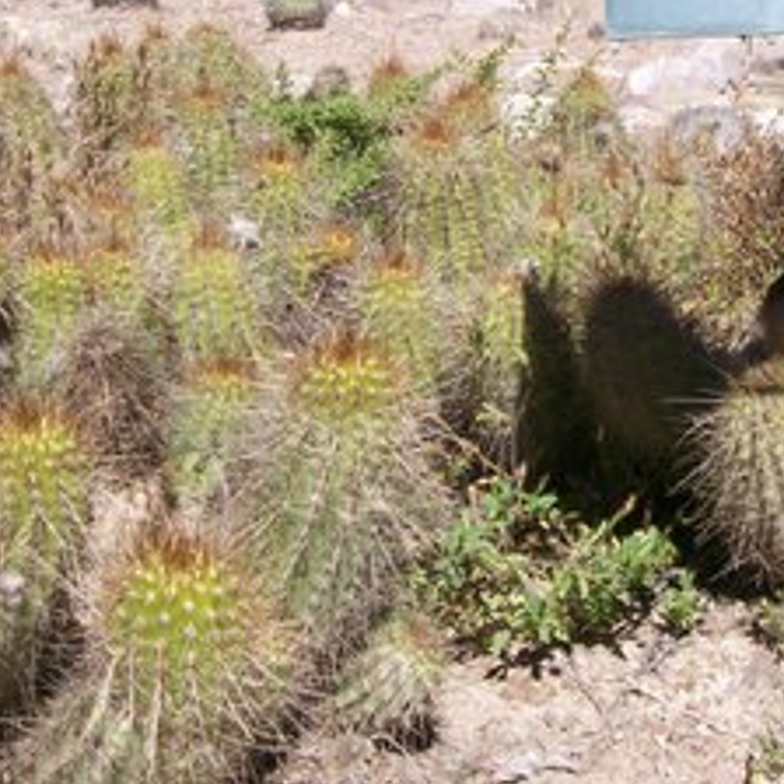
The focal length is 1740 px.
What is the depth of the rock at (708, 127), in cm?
700.8
